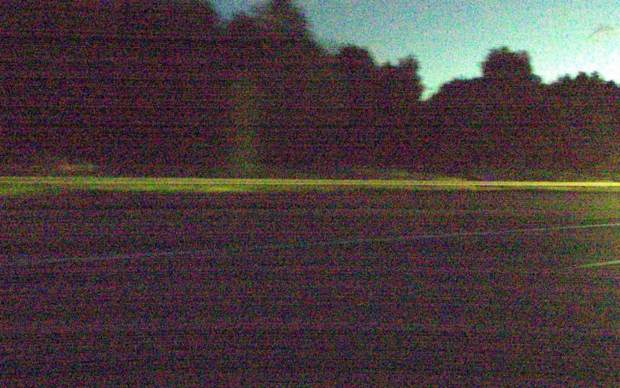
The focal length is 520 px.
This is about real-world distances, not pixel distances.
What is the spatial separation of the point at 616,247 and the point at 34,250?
11070 mm

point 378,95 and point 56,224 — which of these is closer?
point 56,224

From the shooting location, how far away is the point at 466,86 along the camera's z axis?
2895 inches

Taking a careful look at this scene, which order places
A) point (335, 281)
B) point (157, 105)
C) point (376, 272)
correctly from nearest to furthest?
point (335, 281)
point (376, 272)
point (157, 105)

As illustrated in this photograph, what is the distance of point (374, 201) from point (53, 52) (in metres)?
46.1

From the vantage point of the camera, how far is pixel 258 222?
36.1ft

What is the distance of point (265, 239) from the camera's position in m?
10.6

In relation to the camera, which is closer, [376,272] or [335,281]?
[335,281]

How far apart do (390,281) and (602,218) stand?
13.6m

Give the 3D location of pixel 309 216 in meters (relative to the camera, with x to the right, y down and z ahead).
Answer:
(-0.02, 0.48, 11.78)

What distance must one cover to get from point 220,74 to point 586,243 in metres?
45.5

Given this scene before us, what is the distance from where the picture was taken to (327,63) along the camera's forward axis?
61.4 metres

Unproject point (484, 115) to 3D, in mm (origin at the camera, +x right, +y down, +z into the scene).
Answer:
(25037, -10938, 75741)

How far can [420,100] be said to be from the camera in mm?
77643

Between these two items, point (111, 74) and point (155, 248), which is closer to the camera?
point (155, 248)

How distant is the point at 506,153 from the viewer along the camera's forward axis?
7019 centimetres

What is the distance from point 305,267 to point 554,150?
7412cm

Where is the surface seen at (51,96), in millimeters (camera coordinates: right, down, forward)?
(-24181, -8769, 47187)

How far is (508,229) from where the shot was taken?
45.0 ft

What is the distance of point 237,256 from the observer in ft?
28.0

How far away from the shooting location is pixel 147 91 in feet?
191

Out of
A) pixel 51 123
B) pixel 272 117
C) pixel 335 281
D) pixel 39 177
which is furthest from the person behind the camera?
pixel 272 117

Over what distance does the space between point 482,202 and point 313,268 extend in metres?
8.68
